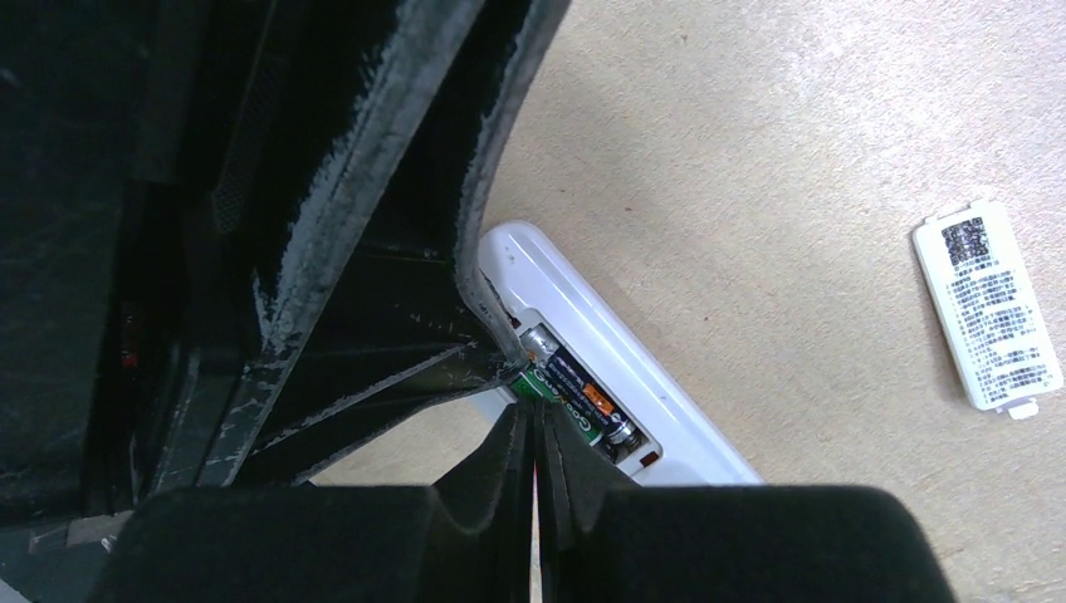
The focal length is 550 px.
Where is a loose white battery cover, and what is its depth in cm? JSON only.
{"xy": [993, 308], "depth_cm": 15.1}
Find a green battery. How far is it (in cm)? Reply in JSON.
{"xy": [549, 387], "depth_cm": 15.1}
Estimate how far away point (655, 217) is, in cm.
15.9
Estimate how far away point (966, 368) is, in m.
0.152
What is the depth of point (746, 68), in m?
0.148
